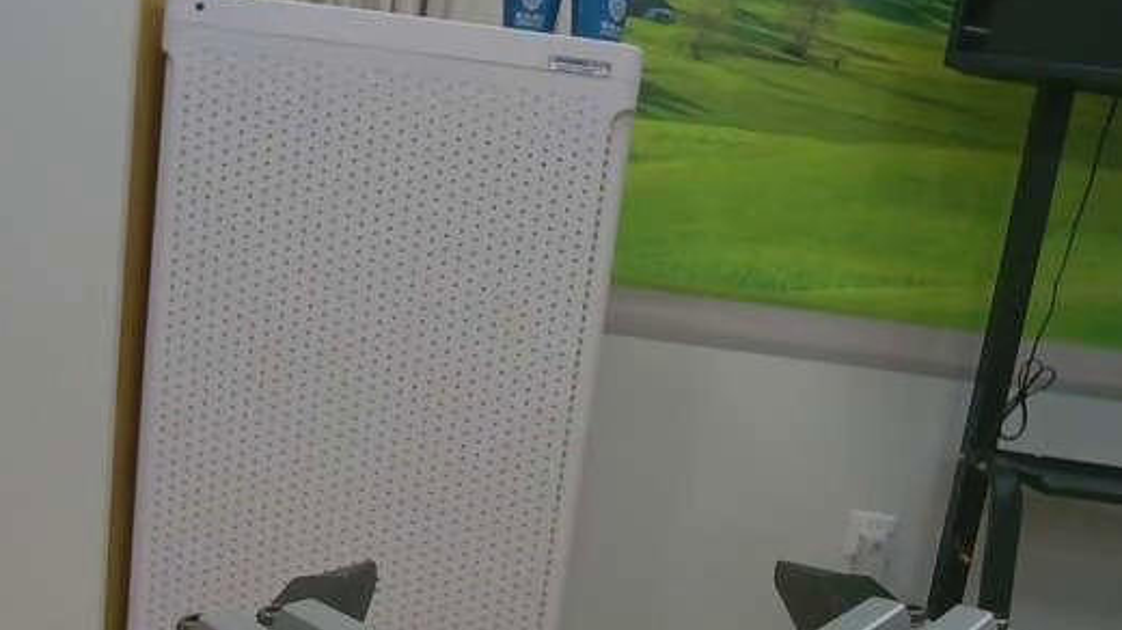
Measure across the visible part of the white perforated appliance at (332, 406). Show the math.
Physical size ≈ 54.0 cm
Edge pixels: (145, 383), (584, 437)
Size in the image = √((584 − 145)² + (437 − 383)²) = 442 px
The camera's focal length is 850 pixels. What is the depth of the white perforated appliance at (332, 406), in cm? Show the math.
Depth = focal length × physical size / size in the image = 850 × 54.0 / 442 = 103.8 cm
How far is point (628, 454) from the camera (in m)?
1.520
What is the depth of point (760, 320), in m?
1.471
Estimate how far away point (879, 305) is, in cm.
145.7
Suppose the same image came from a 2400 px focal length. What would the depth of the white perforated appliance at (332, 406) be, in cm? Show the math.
Depth = focal length × physical size / size in the image = 2400 × 54.0 / 442 = 293.2 cm
